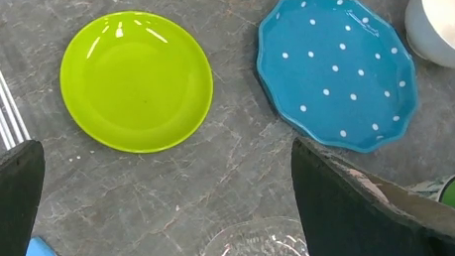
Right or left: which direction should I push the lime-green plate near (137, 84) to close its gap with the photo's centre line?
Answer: Right
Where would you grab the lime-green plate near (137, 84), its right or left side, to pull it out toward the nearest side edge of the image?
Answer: Left
